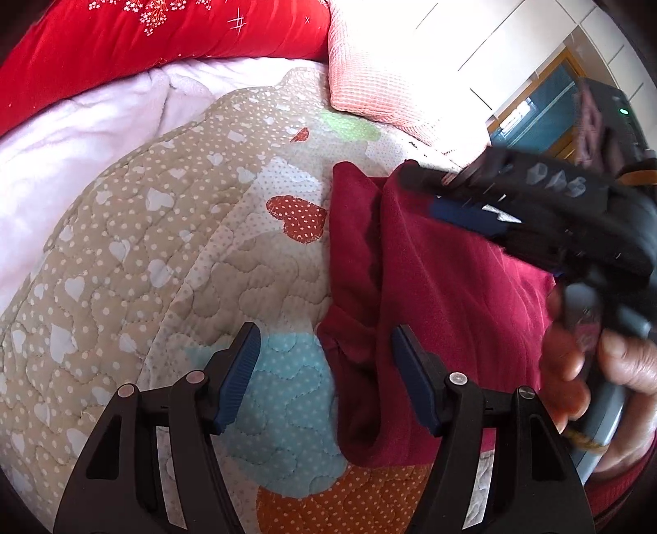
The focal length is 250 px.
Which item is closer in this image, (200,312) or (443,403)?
(443,403)

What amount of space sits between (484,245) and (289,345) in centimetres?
15.2

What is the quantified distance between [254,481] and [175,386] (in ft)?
0.196

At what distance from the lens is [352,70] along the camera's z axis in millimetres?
250

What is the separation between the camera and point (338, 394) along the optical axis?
0.396 feet

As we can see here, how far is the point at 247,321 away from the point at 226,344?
17 millimetres

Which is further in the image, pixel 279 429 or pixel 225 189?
pixel 225 189

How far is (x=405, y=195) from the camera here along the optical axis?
7.17 inches

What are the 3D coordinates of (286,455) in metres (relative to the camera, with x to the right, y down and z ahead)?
(-0.018, 0.086, 0.094)

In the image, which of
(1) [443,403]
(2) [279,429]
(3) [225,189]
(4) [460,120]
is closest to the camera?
(1) [443,403]

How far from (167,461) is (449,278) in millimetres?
188

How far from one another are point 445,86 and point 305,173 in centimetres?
30.0

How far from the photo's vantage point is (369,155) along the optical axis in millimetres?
261

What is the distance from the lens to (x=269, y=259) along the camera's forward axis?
146 millimetres

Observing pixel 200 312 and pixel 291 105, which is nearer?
pixel 200 312

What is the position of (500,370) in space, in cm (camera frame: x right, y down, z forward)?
(12.3, 7.0, 13.6)

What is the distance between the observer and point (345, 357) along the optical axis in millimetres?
128

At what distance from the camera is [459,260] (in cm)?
16.2

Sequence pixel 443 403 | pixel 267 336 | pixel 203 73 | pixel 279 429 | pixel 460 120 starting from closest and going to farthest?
pixel 443 403 → pixel 279 429 → pixel 267 336 → pixel 203 73 → pixel 460 120

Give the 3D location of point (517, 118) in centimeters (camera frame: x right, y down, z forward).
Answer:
(229.9, -181.1, 196.5)

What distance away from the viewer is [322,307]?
147mm

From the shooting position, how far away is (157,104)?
0.165 m

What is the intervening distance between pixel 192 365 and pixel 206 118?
0.190 meters
